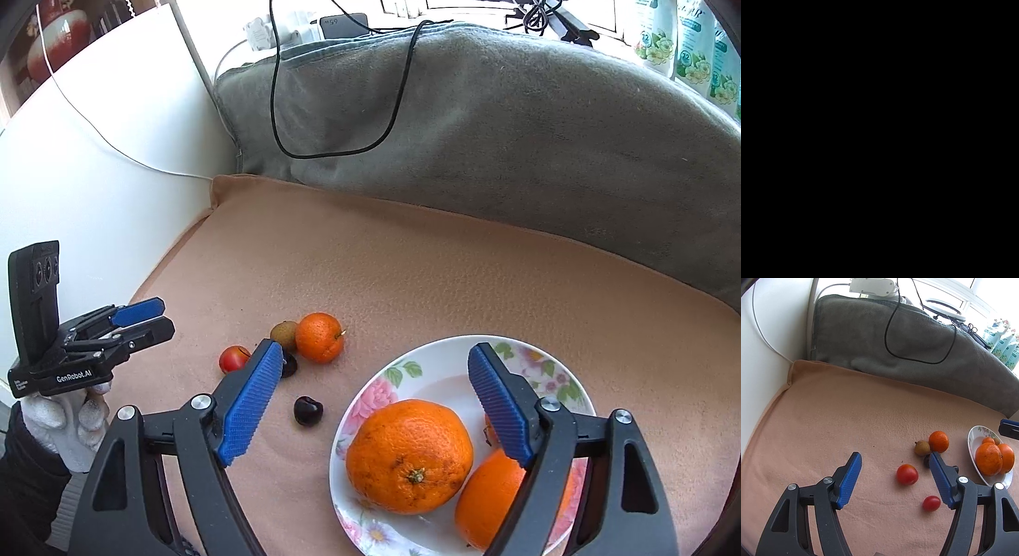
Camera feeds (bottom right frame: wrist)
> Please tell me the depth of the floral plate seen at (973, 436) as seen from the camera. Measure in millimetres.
268 millimetres
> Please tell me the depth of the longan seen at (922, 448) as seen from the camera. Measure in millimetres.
209 millimetres
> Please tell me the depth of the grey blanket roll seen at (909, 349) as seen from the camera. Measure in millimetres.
265 millimetres
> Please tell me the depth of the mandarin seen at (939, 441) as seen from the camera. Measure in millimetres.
215 millimetres
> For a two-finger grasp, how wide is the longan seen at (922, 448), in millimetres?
27 millimetres
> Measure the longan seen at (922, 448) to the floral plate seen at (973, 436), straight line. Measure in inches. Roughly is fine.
6 inches
